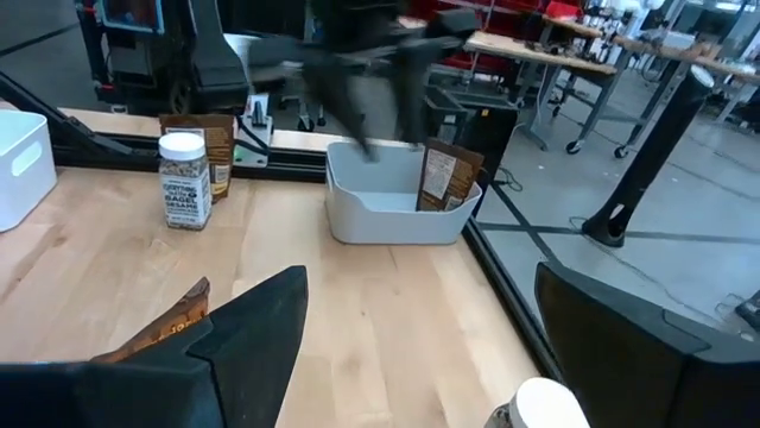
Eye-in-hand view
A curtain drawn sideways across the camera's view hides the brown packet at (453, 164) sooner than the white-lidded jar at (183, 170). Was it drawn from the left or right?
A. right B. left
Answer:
A
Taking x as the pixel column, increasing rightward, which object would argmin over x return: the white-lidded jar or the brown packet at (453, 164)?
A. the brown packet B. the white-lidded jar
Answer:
B
